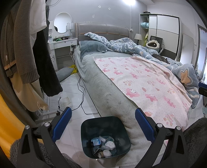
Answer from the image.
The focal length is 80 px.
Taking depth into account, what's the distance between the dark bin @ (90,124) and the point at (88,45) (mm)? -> They're about 1038 millimetres apart.
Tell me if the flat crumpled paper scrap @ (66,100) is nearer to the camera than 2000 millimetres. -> Yes
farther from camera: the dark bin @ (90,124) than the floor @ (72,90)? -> No
